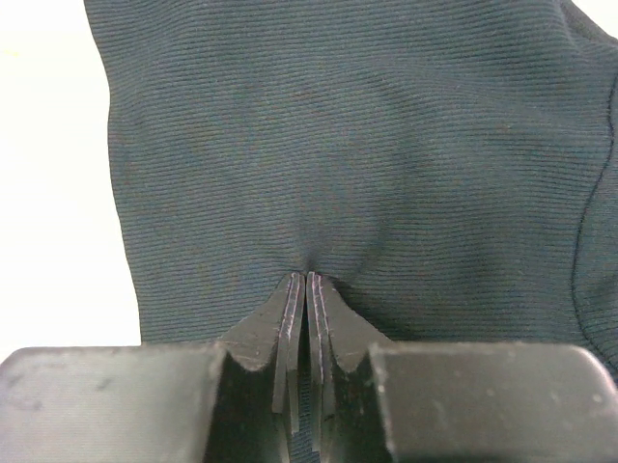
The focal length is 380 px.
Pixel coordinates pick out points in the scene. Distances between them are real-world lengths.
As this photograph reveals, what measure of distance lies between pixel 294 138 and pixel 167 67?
6.0cm

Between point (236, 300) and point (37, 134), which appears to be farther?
point (37, 134)

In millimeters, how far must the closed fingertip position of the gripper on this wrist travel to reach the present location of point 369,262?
28

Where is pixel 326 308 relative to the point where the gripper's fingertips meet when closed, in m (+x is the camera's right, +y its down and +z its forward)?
(0.008, 0.002, -0.047)

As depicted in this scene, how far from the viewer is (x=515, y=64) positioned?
5.06 inches

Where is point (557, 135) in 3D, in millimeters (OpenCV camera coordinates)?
(84, -32, 126)

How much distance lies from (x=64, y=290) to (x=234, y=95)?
0.119 metres

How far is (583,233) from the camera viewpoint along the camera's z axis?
0.128 m

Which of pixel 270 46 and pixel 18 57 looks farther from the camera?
pixel 18 57

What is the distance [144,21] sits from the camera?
0.153m

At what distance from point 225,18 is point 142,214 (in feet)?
0.275

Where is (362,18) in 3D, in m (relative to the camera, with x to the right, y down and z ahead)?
(0.020, -0.076, 0.135)

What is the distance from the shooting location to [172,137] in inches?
6.00

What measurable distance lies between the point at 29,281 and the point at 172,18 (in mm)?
136

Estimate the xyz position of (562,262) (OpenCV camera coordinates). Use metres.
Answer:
(0.088, 0.011, 0.130)

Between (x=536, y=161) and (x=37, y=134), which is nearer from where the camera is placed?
(x=536, y=161)

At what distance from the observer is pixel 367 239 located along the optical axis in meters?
0.138

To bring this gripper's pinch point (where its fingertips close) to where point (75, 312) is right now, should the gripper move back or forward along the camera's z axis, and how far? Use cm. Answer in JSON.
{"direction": "forward", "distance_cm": 2.4}

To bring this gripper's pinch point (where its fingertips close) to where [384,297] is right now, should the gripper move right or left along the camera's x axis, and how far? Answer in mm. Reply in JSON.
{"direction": "right", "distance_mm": 31}

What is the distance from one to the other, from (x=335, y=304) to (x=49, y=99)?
15.9 centimetres

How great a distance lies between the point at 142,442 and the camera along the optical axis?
2.9 cm

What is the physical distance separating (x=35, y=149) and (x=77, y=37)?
2.11 inches

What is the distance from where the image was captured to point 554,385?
0.102 feet

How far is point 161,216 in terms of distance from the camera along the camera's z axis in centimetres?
15.5

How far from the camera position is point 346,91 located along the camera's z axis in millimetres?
137
